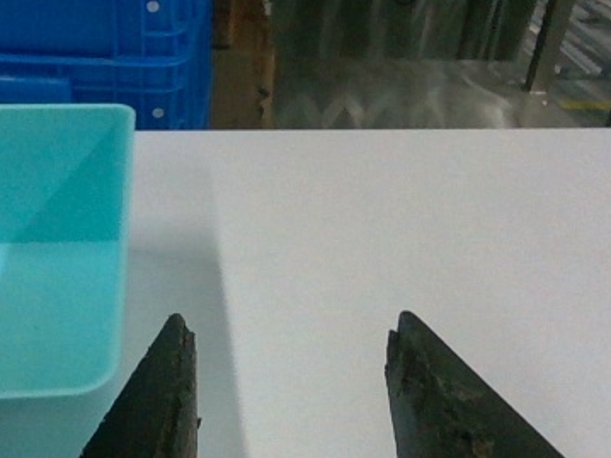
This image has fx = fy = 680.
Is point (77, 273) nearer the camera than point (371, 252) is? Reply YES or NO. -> YES.
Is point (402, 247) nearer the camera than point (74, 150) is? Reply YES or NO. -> NO.
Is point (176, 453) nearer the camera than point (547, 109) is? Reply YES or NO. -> YES.
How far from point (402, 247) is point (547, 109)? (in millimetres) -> 1023
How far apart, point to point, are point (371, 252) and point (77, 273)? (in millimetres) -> 199
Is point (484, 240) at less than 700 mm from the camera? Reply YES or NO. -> YES.
